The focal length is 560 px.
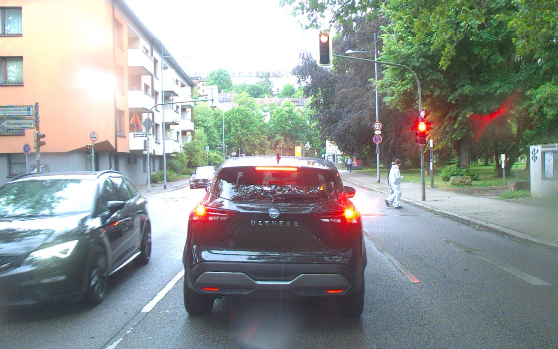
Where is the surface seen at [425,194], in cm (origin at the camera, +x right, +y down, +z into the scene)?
(699, 89, 2652)

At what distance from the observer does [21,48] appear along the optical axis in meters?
33.5

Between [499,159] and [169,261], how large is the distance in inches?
1258

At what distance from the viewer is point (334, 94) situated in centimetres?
6032

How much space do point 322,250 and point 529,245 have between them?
24.6ft

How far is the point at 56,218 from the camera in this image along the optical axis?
6107 millimetres

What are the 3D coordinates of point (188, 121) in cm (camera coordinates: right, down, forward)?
(-1054, -593, 6574)

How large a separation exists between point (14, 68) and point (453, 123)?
87.9ft

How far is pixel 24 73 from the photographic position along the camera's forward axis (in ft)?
110

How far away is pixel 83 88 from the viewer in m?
33.7

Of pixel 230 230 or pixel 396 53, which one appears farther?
pixel 396 53

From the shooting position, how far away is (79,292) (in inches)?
248

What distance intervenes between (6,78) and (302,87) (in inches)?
1426

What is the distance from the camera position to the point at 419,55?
31354 mm

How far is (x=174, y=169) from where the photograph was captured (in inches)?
2095

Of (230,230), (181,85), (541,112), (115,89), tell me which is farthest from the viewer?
(181,85)

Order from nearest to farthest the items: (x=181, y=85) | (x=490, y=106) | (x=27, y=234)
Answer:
(x=27, y=234) → (x=490, y=106) → (x=181, y=85)

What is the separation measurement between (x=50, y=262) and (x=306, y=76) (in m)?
58.6

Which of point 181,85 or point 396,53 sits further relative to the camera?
point 181,85

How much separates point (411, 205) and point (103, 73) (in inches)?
832

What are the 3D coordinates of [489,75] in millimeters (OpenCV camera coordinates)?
(12375, -5552, 32519)

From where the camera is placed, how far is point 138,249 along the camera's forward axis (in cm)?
824

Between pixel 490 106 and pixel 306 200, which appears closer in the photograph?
pixel 306 200
